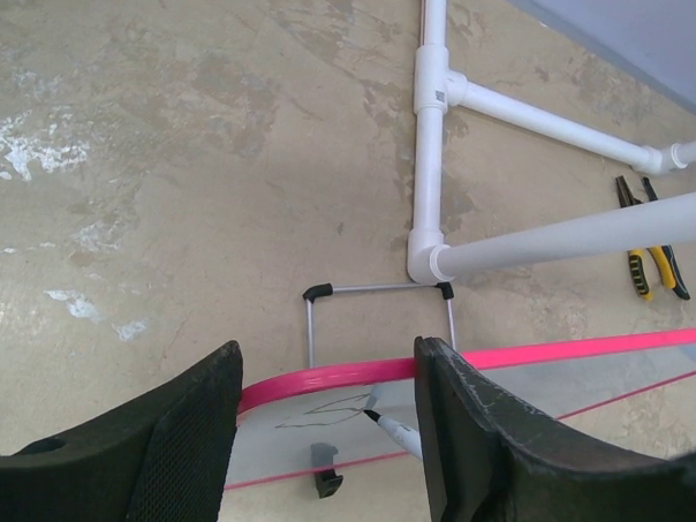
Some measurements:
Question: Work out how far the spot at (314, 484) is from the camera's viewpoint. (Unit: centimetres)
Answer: 41.3

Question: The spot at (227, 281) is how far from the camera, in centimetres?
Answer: 40.4

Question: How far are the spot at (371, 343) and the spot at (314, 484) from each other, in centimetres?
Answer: 12.8

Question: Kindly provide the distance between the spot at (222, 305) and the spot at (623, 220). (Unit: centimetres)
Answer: 29.1

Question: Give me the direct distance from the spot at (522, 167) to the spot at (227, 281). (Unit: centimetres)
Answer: 35.8

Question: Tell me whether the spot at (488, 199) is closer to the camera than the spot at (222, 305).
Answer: No

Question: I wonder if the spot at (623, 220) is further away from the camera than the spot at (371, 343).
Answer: No

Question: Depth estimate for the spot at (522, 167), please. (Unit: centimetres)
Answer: 56.1

